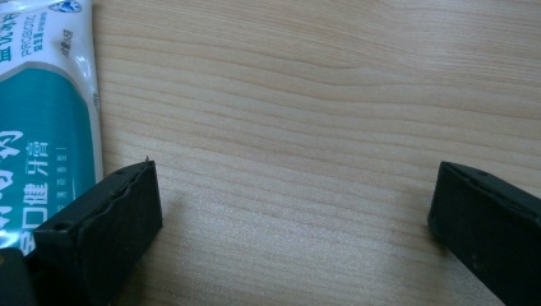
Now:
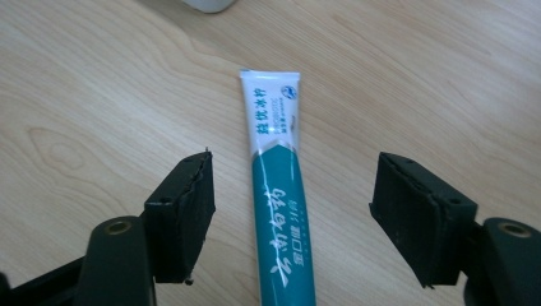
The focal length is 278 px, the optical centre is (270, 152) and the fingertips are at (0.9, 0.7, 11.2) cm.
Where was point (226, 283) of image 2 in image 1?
out of view
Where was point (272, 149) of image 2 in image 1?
[13, 76]
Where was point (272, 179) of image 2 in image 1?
[1, 118]
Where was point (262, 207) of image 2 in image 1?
out of view
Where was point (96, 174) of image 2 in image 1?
out of view
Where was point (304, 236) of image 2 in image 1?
[60, 198]
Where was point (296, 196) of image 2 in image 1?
[50, 135]
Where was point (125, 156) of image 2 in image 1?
out of view
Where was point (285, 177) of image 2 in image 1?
[29, 111]
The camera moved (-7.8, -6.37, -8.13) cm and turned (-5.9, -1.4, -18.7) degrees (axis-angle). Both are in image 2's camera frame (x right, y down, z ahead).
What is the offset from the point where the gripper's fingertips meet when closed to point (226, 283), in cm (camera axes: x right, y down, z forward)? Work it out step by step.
In image 1: out of view, so can't triangulate
Depth ≈ 16.7 cm
Right of the camera = (x - centre x) × depth / focal length = (226 - 270) × 16.7 / 278 = -2.6 cm
Down from the camera = (y - centre y) × depth / focal length = (283 - 152) × 16.7 / 278 = 7.9 cm
Offset = (right, down, depth) - fingertips = (-2.6, 7.9, 16.7) - (0.9, 0.7, 11.2) = (-3.5, 7.2, 5.5) cm
Would closing now pinch that exact spot? no
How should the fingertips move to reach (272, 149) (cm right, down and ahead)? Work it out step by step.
In image 1: (13, 76)
Lens distortion: small
With the camera's turn undone = (13, 76) rotated by (5.9, 1.4, 18.7) degrees = (56, -34)
Parallax in x = 56 - 272 = -216 px
Pixels from centre = 56 - 270 = -214 px
Depth = (focal length × move right - pixels from centre × move ahead) / parallax = (278 × (-7.8) - (-214) × (-8.13)) / (-216) = (-2168.4 - 1739.82) / (-216) = -3908.22 / (-216) = 18.1 cm
Right of the camera = (x - centre x) × depth / focal length = (272 - 270) × 18.1 / 278 = 0.1 cm
Down from the camera = (y - centre y) × depth / focal length = (149 - 152) × 18.1 / 278 = -0.2 cm
Offset = (right, down, depth) - fingertips = (0.1, -0.2, 18.1) - (0.9, 0.7, 11.2) = (-0.8, -0.9, 6.9) cm
Would closing now pinch that exact spot? no
